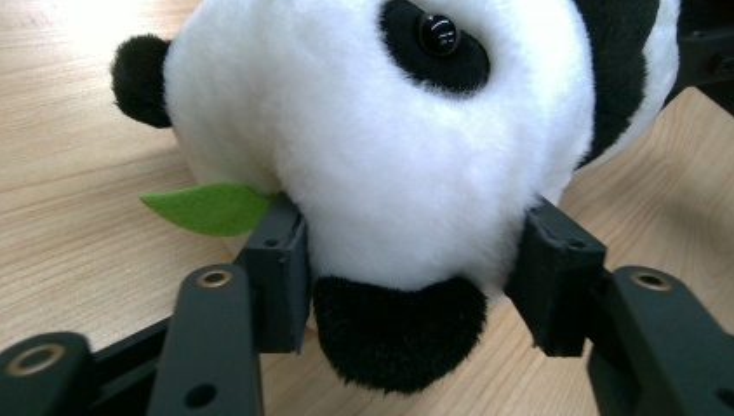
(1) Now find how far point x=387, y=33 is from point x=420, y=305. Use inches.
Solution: 2.6 inches
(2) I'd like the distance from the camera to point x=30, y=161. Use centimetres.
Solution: 13.4 centimetres
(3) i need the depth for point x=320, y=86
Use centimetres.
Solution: 8.5 centimetres
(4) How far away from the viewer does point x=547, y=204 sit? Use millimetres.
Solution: 88 millimetres
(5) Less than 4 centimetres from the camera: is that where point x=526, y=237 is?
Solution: nope
